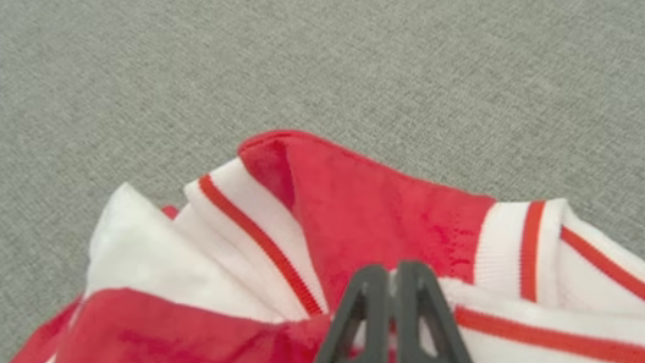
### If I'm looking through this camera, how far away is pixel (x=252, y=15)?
~0.272 m

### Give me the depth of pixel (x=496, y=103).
~0.211 m

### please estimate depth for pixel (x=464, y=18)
~0.247 m

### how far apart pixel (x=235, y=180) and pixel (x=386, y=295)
~0.063 m

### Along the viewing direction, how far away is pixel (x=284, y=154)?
~0.144 m

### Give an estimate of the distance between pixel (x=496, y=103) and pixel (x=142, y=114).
~0.132 m

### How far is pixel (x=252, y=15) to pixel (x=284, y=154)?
~0.145 m

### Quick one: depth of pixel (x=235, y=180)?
~0.146 m

